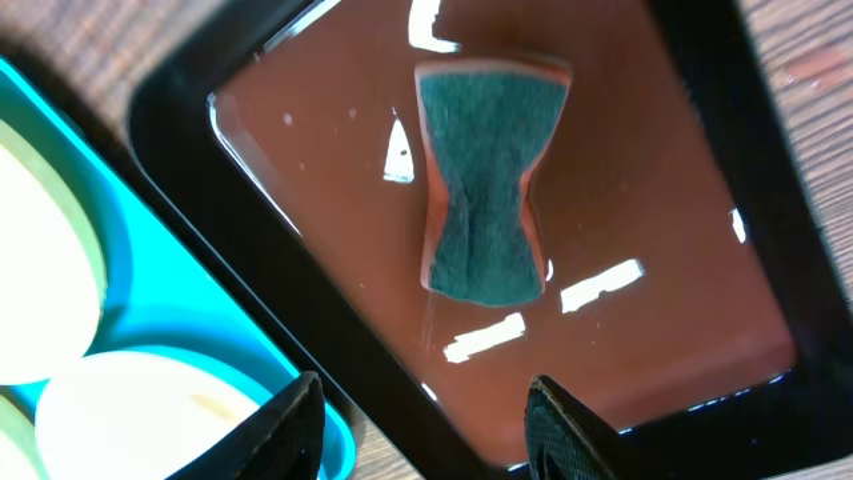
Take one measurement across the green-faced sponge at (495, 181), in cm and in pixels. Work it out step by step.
Physical span ~ 9.1 cm
Endpoints: (492, 57), (499, 305)
Span in pixels = sqrt((499 - 492)**2 + (305 - 57)**2) = 248 px
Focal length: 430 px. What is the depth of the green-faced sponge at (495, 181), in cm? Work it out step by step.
Distance = focal length * physical span / span in pixels = 430 * 9.1 / 248 = 15.8 cm
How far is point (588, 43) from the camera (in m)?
0.16
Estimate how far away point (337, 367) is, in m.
0.20
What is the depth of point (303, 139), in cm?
18.6
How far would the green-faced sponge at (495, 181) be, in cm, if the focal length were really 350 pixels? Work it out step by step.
Distance = focal length * physical span / span in pixels = 350 * 9.1 / 248 = 12.8 cm
